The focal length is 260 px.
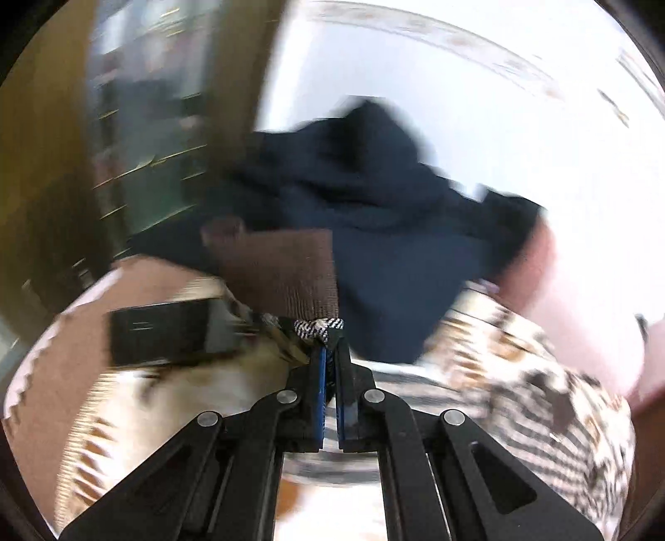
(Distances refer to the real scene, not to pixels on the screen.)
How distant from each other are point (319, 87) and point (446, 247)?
27.71 inches

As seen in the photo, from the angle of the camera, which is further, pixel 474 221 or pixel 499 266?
pixel 499 266

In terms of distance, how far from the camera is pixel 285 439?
62 millimetres

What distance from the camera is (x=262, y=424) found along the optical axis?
0.061 metres

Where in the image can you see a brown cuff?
(283, 271)

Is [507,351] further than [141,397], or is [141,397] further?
[507,351]

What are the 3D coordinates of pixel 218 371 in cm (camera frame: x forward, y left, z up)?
(22.2, 11.2, -9.2)

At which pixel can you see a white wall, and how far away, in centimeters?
[478,104], 48.6 centimeters

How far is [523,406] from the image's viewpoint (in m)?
0.285

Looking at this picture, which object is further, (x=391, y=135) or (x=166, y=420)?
(x=391, y=135)

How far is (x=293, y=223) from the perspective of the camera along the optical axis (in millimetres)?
282

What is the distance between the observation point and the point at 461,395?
27.9 centimetres

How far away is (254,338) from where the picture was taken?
0.860 feet

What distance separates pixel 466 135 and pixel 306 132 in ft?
1.716

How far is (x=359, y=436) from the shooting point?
63 mm

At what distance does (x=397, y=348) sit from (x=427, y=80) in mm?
696

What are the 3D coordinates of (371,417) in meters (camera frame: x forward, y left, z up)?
(0.070, -0.012, -0.043)

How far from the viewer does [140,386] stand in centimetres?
18.0

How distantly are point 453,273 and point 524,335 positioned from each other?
269mm
